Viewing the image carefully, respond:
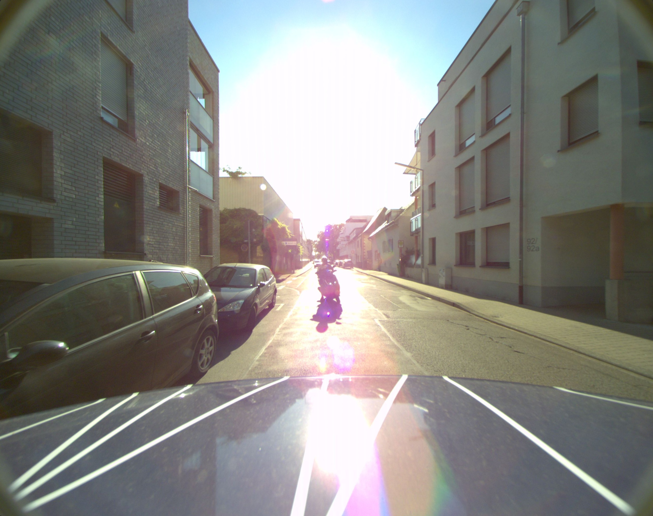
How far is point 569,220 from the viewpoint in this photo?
19.6 feet

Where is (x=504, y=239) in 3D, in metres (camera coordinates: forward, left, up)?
(8.33, -6.43, 0.77)

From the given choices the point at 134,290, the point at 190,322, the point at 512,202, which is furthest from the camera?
the point at 512,202

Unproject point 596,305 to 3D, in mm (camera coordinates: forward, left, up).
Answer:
(6797, -7972, -1321)

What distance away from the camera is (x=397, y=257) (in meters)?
20.4

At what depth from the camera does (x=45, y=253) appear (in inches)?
168

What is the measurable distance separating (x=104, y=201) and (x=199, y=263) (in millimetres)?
4665

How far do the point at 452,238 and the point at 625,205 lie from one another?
6245 millimetres

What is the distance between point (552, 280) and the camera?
6.75 meters

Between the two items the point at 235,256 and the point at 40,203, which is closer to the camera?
the point at 40,203

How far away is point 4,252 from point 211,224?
714 centimetres

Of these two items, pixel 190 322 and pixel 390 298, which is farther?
pixel 390 298

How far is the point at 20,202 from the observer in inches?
159

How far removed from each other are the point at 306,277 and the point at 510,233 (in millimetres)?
15601

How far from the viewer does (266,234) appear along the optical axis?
21.8 metres

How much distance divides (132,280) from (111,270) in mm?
4420

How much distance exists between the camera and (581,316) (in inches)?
263

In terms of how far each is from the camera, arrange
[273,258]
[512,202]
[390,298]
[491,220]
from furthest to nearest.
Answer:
[273,258] > [390,298] > [491,220] > [512,202]

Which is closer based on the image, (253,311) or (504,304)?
(253,311)

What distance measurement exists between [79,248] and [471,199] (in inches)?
510

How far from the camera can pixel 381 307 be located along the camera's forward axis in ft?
29.2

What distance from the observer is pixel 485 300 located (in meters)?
9.00

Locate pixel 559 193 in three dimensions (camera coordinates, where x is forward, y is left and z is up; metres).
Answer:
(6.21, -6.28, 1.82)
